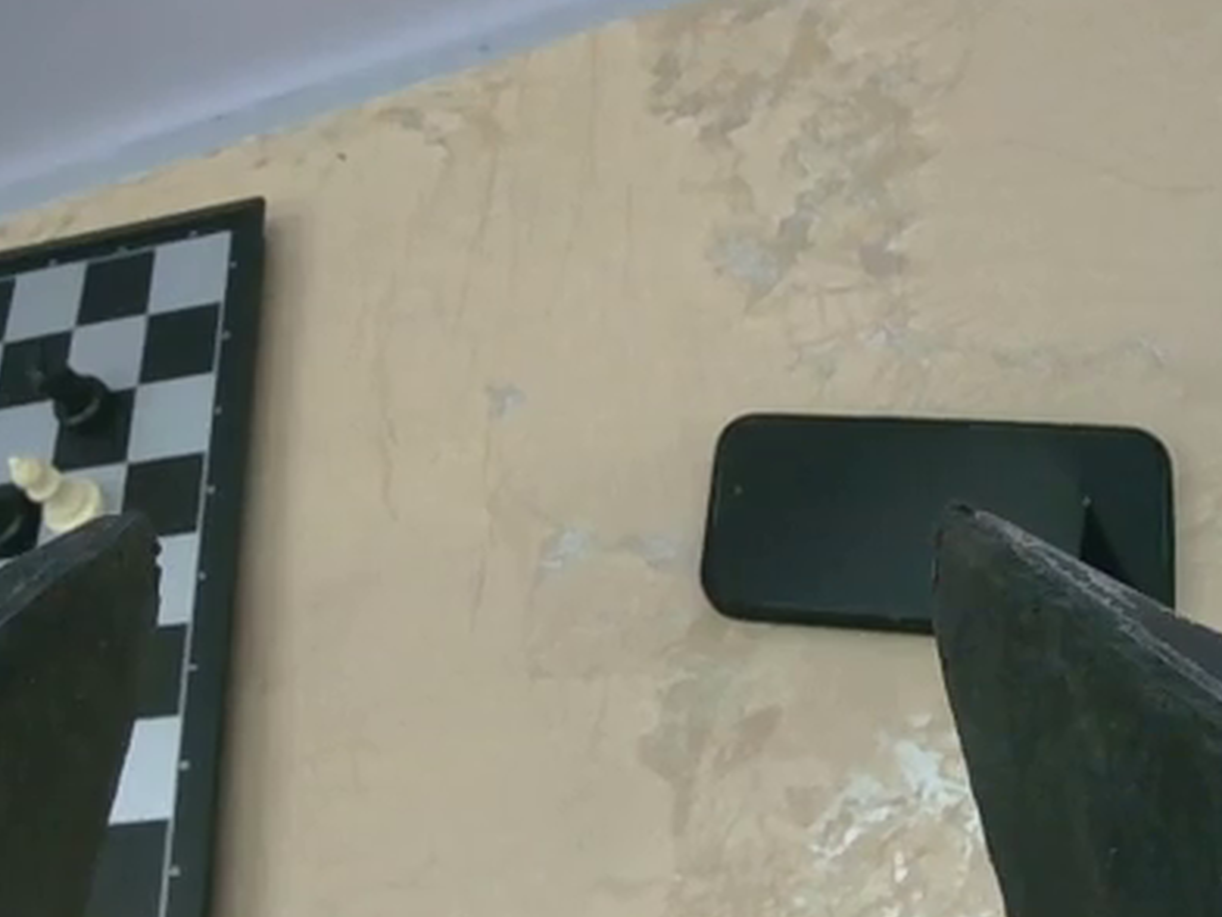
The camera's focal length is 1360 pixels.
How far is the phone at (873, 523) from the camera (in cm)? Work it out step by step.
True size ≈ 15.0 cm
Opposite edges: (710, 518), (1174, 534)
Size in the image = √((1174 − 710)² + (534 − 518)²) = 464 px
Distance from the camera = focal length × true size / size in the image = 1360 × 15.0 / 464 = 44.0 cm
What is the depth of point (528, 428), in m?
0.525
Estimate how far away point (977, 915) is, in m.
0.402
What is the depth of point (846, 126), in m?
0.555
